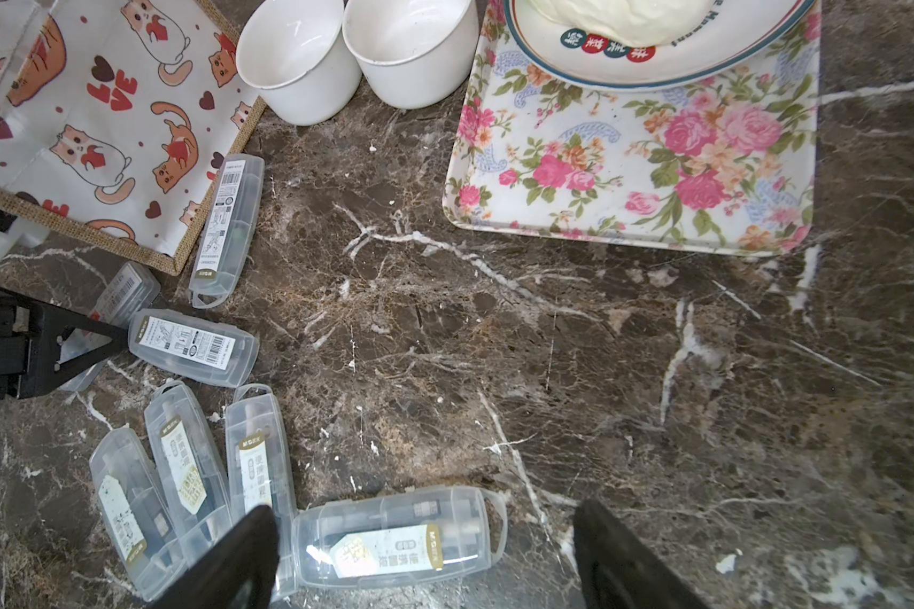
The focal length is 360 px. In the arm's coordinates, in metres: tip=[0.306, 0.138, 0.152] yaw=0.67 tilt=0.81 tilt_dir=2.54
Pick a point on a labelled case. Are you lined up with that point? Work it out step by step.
Labelled case: at (129, 492)
Where the gripper would land if lowered straight down: (492, 473)
Offset right in the picture: about -0.284 m
Offset up in the picture: about -0.022 m
Picture right, in the arm's axes = (cos(yaw), sin(yaw)) = (cos(0.67), sin(0.67)) = (0.784, 0.621)
Picture up, in the arm's axes = (-sin(yaw), cos(yaw)) = (-0.621, 0.784)
Move = offset right * picture right + offset up * picture up = -0.284 * (0.784, 0.621) + (-0.022) * (-0.621, 0.784) = (-0.209, -0.194) m
New position = tip + move = (0.306, 0.138) + (-0.209, -0.194) = (0.097, -0.056) m
Length of the move = sqrt((-0.209)^2 + (-0.194)^2) = 0.285 m
Lined up (within 0.02 m)? 0.285 >= 0.02, so no
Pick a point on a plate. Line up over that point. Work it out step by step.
Plate: at (596, 63)
Where the gripper would land if lowered straight down: (492, 473)
Offset right in the picture: about 0.088 m
Offset up in the picture: about 0.262 m
Picture right, in the arm's axes = (cos(yaw), sin(yaw)) = (cos(0.67), sin(0.67)) = (0.784, 0.621)
Picture up, in the arm's axes = (-sin(yaw), cos(yaw)) = (-0.621, 0.784)
Move = offset right * picture right + offset up * picture up = 0.088 * (0.784, 0.621) + 0.262 * (-0.621, 0.784) = (-0.094, 0.260) m
New position = tip + move = (0.306, 0.138) + (-0.094, 0.260) = (0.212, 0.398) m
Length of the move = sqrt((-0.094)^2 + 0.260^2) = 0.276 m
Lined up before the move (within 0.02 m)? 0.276 >= 0.02, so no
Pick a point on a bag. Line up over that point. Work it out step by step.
Bag: at (125, 110)
Where the gripper would land if lowered straight down: (492, 473)
Offset right in the picture: about -0.259 m
Offset up in the picture: about 0.243 m
Picture right, in the arm's axes = (cos(yaw), sin(yaw)) = (cos(0.67), sin(0.67)) = (0.784, 0.621)
Picture up, in the arm's axes = (-sin(yaw), cos(yaw)) = (-0.621, 0.784)
Move = offset right * picture right + offset up * picture up = -0.259 * (0.784, 0.621) + 0.243 * (-0.621, 0.784) = (-0.354, 0.030) m
New position = tip + move = (0.306, 0.138) + (-0.354, 0.030) = (-0.048, 0.168) m
Length of the move = sqrt((-0.354)^2 + 0.030^2) = 0.355 m
Lined up before the move (within 0.02 m)? 0.355 >= 0.02, so no
